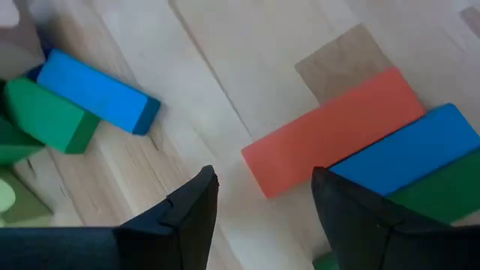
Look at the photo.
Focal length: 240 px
> With zero at the image's left edge, would a horizontal ruler reading at the blue bar at (405, 153) exceed one at the flat red bar at (331, 128)?
Options: yes | no
yes
> With zero at the image's left edge, would a horizontal ruler reading at the blue bar at (405, 153) exceed one at the flat red bar at (331, 128)?
Options: no | yes
yes
> If the photo were rotated 90 degrees clockwise, which would be further left: the flat red bar at (331, 128) or the green bar at (439, 196)?
Options: the flat red bar | the green bar
the green bar
